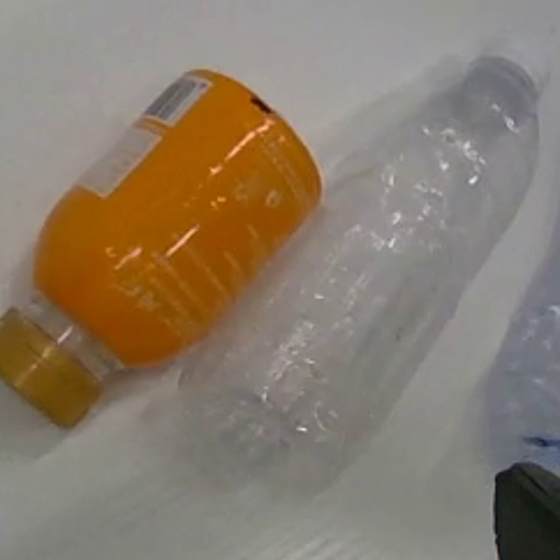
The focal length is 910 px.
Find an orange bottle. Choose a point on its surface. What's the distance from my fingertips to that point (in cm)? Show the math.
Where the fingertips would meet: at (244, 479), depth ≈ 14.9 cm
Orange bottle: at (163, 234), depth ≈ 26.8 cm
Forward = object depth - fingertip depth = 26.8 - 14.9 = 11.9 cm
Right of the fingertips ≈ -2.9 cm
Down from the fingertips ≈ -5.9 cm
Distance = sqrt(forward^2 + right^2 + down^2) = sqrt(11.9^2 + (-2.9)^2 + (-5.9)^2) = 13.6 cm
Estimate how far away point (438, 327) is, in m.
0.364
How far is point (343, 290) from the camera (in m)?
0.348
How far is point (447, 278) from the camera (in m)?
0.369
